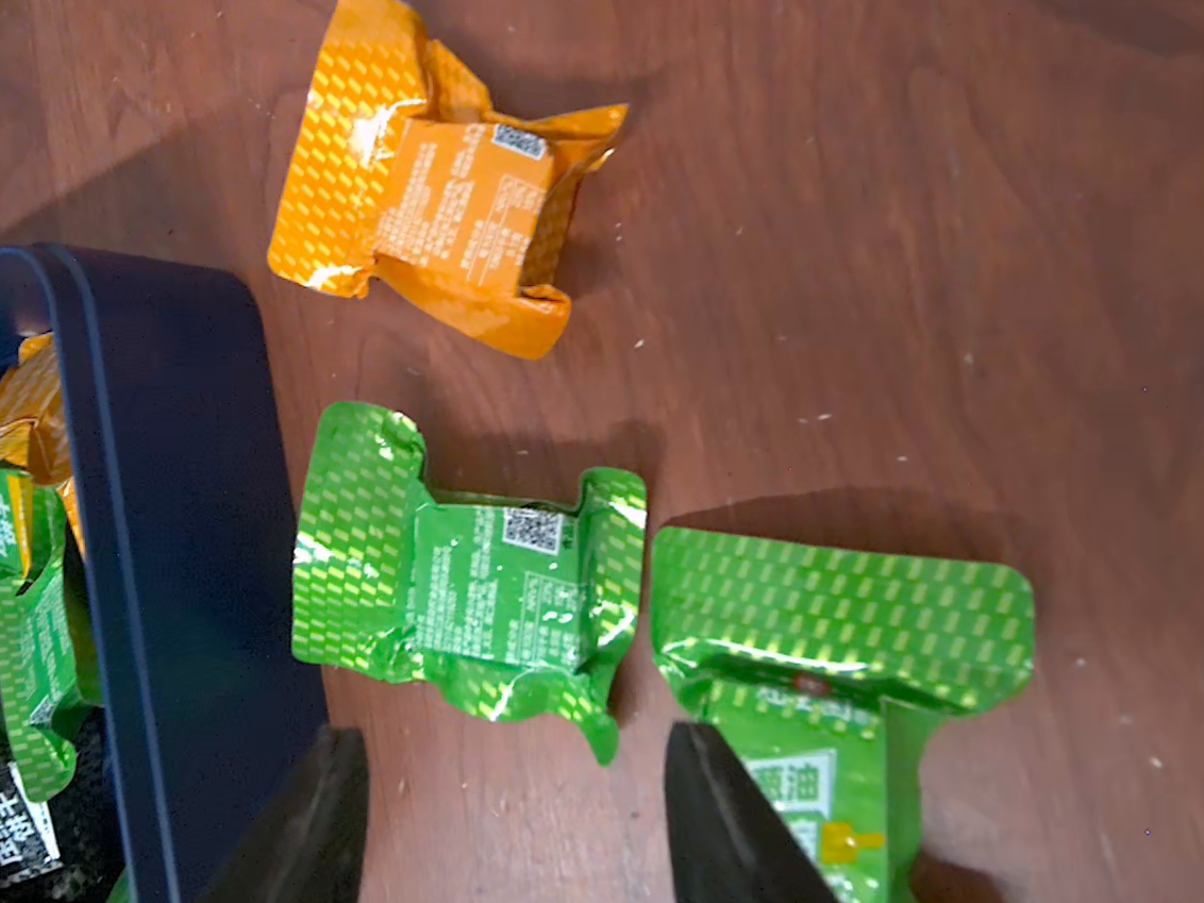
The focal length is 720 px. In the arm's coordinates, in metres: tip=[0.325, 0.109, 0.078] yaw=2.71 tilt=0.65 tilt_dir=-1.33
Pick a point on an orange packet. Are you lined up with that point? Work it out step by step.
Orange packet: at (431, 187)
Going straight down, the gripper lands at: (655, 641)
Gap right in the picture ≈ -0.051 m
Gap up in the picture ≈ 0.091 m
Picture right, in the arm's axes = (cos(yaw), sin(yaw)) = (cos(2.71), sin(2.71)) = (-0.908, 0.418)
Picture up, in the arm's axes = (-sin(yaw), cos(yaw)) = (-0.418, -0.908)
Move = gap right × picture right + gap up × picture up = -0.051 × (-0.908, 0.418) + 0.091 × (-0.418, -0.908) = (0.008, -0.104) m
New position = tip + move = (0.325, 0.109) + (0.008, -0.104) = (0.333, 0.005) m
Length of the move = √(0.008² + (-0.104)²) = 0.104 m
Lined up (within 0.02 m)? 0.104 ≥ 0.02, so no
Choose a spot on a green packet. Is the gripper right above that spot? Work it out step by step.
Green packet: at (481, 596)
Going straight down, the gripper lands at: (655, 641)
Gap right in the picture ≈ -0.037 m
Gap up in the picture ≈ 0.006 m
Picture right, in the arm's axes = (cos(yaw), sin(yaw)) = (cos(2.71), sin(2.71)) = (-0.908, 0.418)
Picture up, in the arm's axes = (-sin(yaw), cos(yaw)) = (-0.418, -0.908)
Move = gap right × picture right + gap up × picture up = -0.037 × (-0.908, 0.418) + 0.006 × (-0.418, -0.908) = (0.031, -0.021) m
New position = tip + move = (0.325, 0.109) + (0.031, -0.021) = (0.356, 0.088) m
Length of the move = √(0.031² + (-0.021)²) = 0.037 m
Lined up (within 0.02 m)? 0.037 ≥ 0.02, so no
